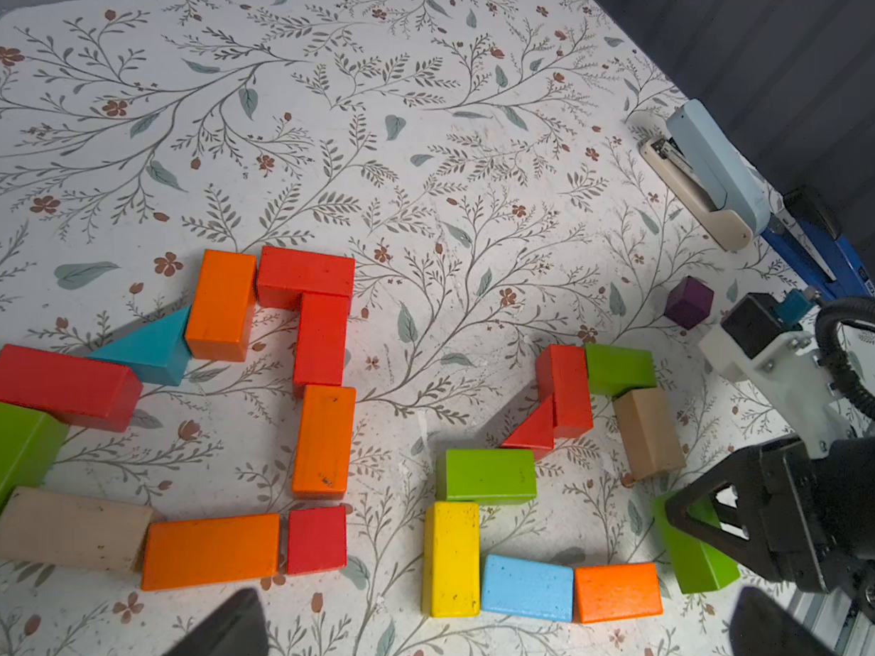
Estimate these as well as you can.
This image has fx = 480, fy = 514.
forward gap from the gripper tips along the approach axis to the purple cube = 33.5 centimetres
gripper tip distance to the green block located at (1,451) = 27.2 centimetres
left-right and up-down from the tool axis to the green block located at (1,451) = left by 23.7 centimetres, down by 6.0 centimetres
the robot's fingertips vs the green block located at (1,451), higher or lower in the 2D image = lower
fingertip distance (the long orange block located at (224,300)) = 26.9 centimetres
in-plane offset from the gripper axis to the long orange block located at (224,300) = left by 16.7 centimetres, down by 2.4 centimetres
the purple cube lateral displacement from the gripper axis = right by 17.6 centimetres
